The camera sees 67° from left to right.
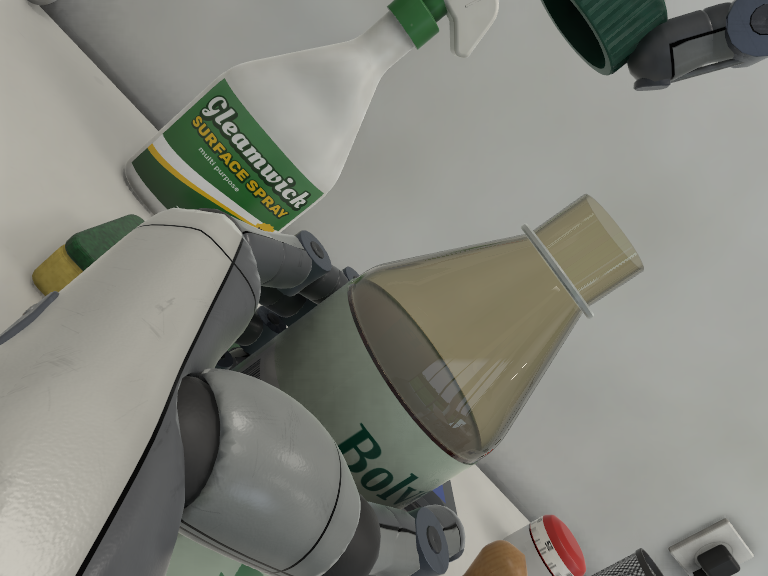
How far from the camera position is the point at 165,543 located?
8.2 centimetres

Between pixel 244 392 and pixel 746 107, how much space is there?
0.576 meters

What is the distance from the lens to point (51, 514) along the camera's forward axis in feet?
0.220

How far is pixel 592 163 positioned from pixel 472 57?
0.150 metres

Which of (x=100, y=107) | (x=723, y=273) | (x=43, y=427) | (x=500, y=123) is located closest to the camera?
(x=43, y=427)

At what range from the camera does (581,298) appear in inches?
5.77

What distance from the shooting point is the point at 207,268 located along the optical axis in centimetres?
11.6

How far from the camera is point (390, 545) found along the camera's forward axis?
13.4 centimetres

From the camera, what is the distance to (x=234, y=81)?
367mm

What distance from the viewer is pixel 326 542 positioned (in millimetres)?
109

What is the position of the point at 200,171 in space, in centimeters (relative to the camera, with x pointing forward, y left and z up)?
(38.1, 12.2, 7.7)

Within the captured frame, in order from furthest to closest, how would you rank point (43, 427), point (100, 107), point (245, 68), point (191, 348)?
point (100, 107) → point (245, 68) → point (191, 348) → point (43, 427)

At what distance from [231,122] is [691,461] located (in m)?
0.653

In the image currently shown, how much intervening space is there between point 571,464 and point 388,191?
1.323 feet

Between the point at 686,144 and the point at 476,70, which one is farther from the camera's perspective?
the point at 686,144

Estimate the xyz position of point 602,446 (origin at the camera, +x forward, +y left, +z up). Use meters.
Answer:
(0.679, -0.258, -0.187)

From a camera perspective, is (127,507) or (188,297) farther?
(188,297)

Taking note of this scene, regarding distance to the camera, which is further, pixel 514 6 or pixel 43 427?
pixel 514 6

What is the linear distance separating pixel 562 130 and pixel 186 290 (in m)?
0.481

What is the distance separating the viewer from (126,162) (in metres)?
0.397

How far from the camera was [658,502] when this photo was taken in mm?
721

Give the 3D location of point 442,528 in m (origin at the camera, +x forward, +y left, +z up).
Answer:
(0.158, -0.016, -0.066)
